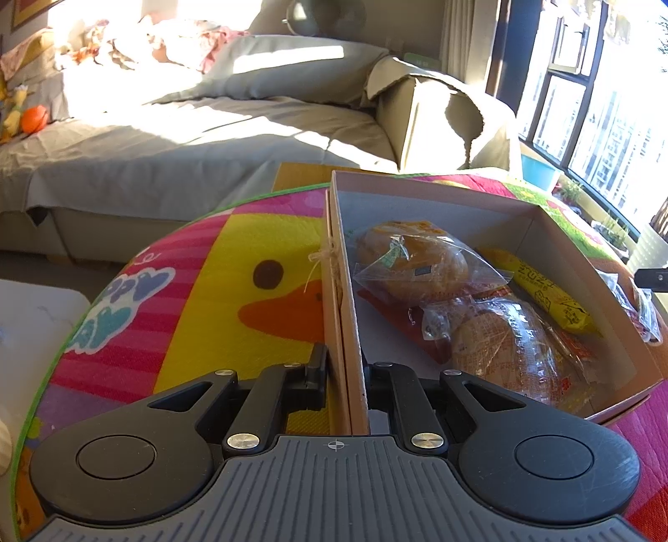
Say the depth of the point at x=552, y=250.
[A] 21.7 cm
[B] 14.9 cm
A
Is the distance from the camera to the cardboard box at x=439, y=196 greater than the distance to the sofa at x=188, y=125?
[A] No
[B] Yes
A
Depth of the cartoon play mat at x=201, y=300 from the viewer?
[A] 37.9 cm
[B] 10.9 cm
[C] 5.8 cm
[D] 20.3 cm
D
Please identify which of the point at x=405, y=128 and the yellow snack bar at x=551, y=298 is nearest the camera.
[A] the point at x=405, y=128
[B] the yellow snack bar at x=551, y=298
B
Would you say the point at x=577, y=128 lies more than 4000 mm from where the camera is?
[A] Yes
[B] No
B
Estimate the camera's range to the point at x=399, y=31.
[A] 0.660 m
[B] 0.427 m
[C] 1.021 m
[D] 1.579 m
C
